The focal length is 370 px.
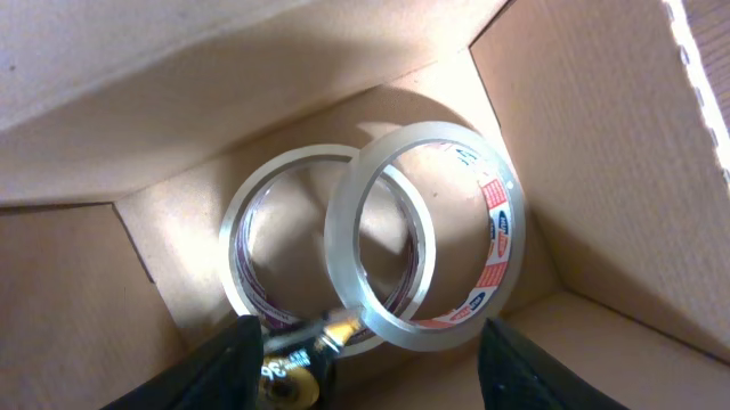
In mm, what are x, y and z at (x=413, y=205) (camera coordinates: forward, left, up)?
(157, -19, 0)

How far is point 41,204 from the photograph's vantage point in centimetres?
12.8

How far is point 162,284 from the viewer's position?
174 mm

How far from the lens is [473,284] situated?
0.18 m

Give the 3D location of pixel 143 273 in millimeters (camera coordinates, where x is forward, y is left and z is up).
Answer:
(168, 103, -31)

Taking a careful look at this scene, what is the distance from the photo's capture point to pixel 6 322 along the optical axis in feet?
0.33

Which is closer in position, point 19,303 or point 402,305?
point 19,303

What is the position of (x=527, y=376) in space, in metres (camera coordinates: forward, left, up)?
(0.068, -0.029, -0.032)

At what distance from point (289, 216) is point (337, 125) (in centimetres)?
4.9

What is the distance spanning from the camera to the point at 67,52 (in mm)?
77

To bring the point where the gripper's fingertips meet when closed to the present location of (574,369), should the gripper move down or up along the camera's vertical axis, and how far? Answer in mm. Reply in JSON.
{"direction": "down", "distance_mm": 24}

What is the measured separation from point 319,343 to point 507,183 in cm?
10.6

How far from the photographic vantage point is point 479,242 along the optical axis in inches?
7.23

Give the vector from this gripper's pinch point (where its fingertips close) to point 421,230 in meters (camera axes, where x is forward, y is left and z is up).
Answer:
(0.063, -0.024, 0.023)

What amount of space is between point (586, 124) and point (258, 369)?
0.12 m

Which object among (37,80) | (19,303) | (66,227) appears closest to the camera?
(37,80)

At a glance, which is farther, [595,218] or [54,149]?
[595,218]

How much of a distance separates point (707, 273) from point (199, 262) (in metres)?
0.19

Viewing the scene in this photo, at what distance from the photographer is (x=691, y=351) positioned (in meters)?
0.12

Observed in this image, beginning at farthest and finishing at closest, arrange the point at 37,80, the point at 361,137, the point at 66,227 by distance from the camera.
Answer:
1. the point at 361,137
2. the point at 66,227
3. the point at 37,80

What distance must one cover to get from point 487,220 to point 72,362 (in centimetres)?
17.2

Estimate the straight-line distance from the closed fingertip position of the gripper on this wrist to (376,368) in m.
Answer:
0.10

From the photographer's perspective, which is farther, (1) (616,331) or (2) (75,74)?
(1) (616,331)

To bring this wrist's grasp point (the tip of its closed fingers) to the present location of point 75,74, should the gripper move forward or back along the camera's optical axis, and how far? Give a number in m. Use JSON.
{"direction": "back", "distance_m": 0.019}

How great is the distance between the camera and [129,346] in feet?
0.46

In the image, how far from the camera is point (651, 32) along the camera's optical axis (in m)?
0.09

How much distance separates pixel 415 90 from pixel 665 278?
0.12 m
